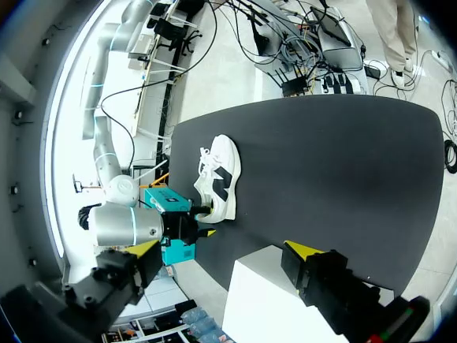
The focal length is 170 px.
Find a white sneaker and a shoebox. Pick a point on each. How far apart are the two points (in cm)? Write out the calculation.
White sneaker: at (214, 184), depth ≈ 49.2 cm
Shoebox: at (162, 199), depth ≈ 78.0 cm
Gap in the image plane ≈ 27.9 cm
Depth gap = 78.0 - 49.2 = 28.8 cm
Straight-line distance = sqrt(gap in the image plane^2 + depth gap^2) = sqrt(27.9^2 + 28.8^2) = 40.1 cm
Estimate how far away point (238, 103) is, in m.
1.625
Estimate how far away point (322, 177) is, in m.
0.319
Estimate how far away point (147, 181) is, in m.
3.316
